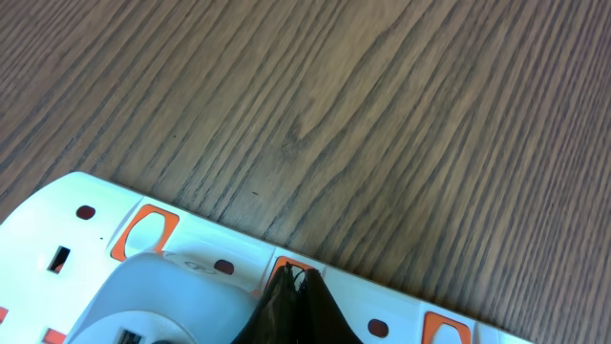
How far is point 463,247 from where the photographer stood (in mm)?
129

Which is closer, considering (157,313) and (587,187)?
(157,313)

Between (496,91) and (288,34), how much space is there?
0.104 metres

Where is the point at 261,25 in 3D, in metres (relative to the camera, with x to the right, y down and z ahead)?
(-0.021, -0.074, 0.157)

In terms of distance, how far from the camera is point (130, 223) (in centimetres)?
11.0

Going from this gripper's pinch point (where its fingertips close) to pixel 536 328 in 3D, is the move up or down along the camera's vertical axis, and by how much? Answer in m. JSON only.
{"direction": "down", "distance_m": 0.027}

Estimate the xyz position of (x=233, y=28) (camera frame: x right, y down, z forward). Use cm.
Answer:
(-3.5, -7.3, 15.7)

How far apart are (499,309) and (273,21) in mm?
165

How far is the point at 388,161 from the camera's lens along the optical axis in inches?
5.44

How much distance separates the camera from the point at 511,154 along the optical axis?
138 mm

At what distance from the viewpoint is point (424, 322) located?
0.102 metres

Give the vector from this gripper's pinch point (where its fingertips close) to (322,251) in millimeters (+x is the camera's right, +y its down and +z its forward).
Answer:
(8, -1, 35)

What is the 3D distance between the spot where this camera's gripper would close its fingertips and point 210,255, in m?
0.035

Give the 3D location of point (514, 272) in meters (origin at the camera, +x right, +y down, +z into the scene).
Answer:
(0.087, 0.042, 0.126)

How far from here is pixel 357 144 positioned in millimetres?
140

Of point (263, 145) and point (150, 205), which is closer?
point (150, 205)

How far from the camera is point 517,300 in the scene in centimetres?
12.3

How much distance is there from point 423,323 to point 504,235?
5.8 centimetres

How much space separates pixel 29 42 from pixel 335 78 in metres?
0.159

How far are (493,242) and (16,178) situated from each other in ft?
0.697

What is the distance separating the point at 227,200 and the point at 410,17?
0.419 feet

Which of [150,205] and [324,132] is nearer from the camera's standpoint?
[150,205]

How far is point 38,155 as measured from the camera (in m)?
0.143

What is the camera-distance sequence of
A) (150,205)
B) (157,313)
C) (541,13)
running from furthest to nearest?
(541,13) > (150,205) > (157,313)

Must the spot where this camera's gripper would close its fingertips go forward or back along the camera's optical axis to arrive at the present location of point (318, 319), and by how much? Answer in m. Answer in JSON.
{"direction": "back", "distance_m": 0.032}

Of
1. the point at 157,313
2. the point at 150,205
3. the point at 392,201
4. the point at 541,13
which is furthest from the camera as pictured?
the point at 541,13

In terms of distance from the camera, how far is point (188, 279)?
7.7 centimetres
